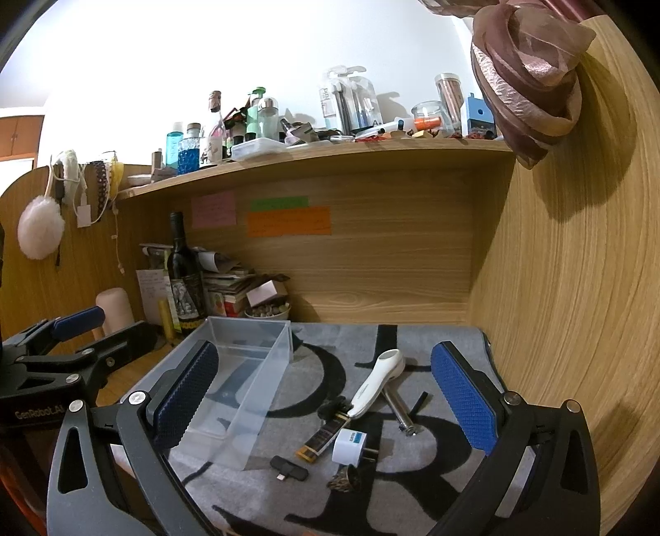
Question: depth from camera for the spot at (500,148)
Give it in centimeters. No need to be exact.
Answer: Depth: 25 cm.

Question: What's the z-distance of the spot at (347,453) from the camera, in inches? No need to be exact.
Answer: That's 8 in.

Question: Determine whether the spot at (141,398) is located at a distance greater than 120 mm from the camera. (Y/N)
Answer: N.

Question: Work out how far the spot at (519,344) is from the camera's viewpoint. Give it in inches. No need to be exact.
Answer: Roughly 10 in from the viewpoint.

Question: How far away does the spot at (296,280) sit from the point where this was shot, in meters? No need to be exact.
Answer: It's 0.61 m away.

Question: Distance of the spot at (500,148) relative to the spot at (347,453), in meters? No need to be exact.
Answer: Around 0.42 m.

